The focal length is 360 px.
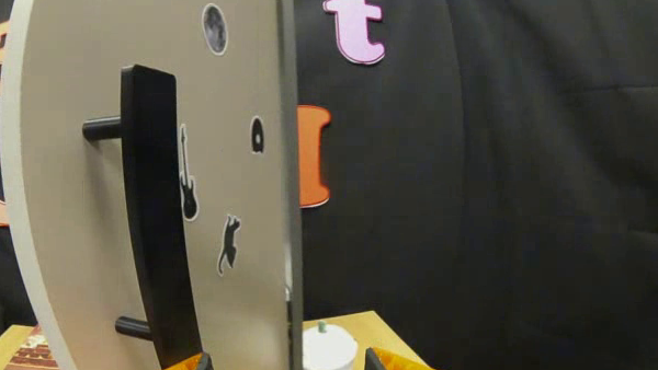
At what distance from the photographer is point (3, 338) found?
640 millimetres

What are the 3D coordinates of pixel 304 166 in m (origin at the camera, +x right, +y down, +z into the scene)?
(-0.076, -0.064, 1.090)

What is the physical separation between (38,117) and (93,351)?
0.12 metres

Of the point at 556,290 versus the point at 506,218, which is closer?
the point at 556,290

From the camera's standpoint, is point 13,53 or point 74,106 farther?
point 74,106

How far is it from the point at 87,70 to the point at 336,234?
1.06 meters

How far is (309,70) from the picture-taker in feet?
3.50

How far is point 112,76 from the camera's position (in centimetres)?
14.5

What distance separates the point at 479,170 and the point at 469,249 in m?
0.34

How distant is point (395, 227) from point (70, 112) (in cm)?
115.2

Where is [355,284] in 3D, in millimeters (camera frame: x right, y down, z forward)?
(101, 391, 1183)

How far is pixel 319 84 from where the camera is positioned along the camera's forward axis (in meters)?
1.08

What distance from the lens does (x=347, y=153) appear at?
1.13m

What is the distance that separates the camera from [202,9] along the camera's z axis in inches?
9.43

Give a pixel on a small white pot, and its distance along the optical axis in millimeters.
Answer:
[329, 357], 631 millimeters

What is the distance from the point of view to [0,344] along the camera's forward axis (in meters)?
0.60

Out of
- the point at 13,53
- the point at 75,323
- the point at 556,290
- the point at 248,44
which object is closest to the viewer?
the point at 13,53

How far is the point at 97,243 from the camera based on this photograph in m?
0.13
